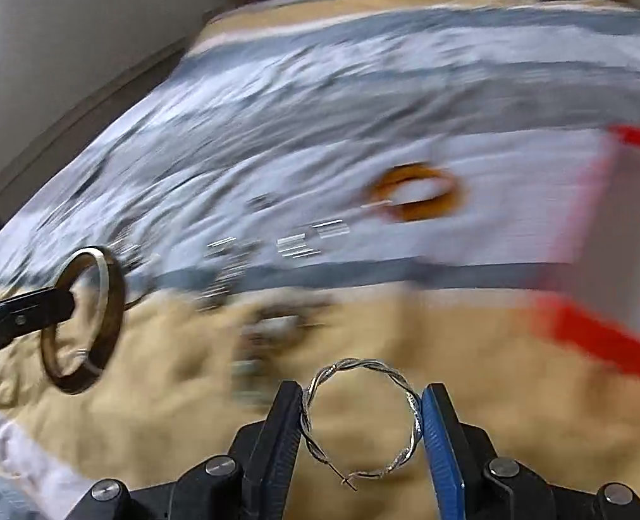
1. Compute the depth of the spot at pixel (x=161, y=407) in camera coordinates. Give it in cm.
Around 22.7 cm.
2. Compute the depth of the spot at pixel (x=360, y=376) in camera coordinates. Give it in cm.
Around 20.8 cm.
3. Compute the depth of the spot at pixel (x=318, y=130) in camera coordinates. Give it in cm.
Around 46.5 cm.
4. Compute the depth of the spot at pixel (x=477, y=39) in camera coordinates. Give it in cm.
Around 64.2 cm.
5. Compute the depth of the spot at pixel (x=199, y=47) in camera coordinates. Give it in cm.
Around 133.7 cm.
6. Compute the depth of the spot at pixel (x=350, y=91) in camera coordinates. Give it in cm.
Around 54.8 cm.
7. If you stretched a string from the spot at pixel (x=360, y=376) straight to the spot at pixel (x=318, y=130), how long would it be? Give it in cm.
Around 34.3 cm.
